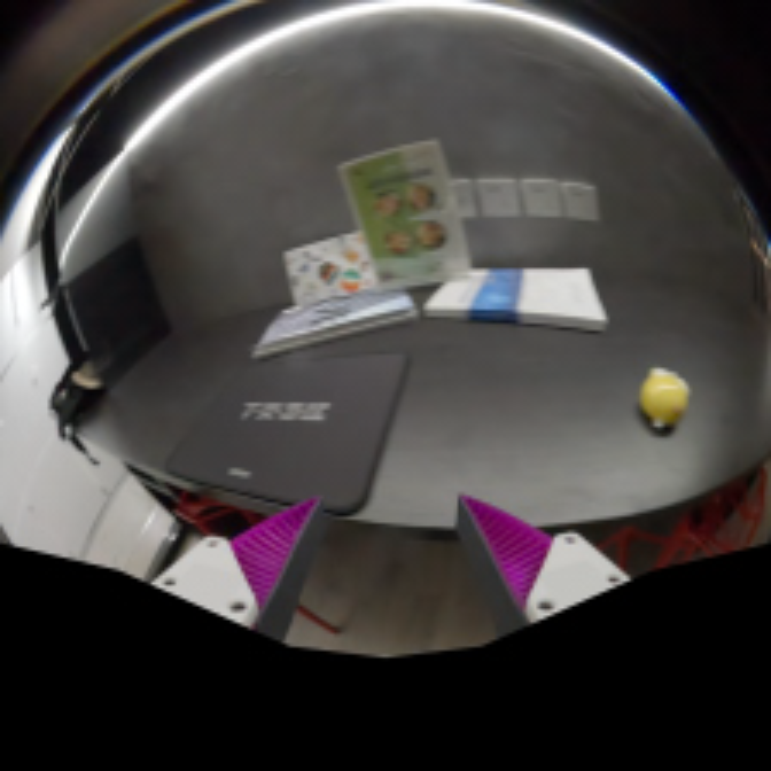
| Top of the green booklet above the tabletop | 30 cm |
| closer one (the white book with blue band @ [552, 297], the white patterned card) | The white book with blue band |
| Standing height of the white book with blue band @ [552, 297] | 3 cm |
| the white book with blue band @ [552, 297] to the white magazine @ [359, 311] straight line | 36 cm |
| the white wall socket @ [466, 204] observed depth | 56 cm |
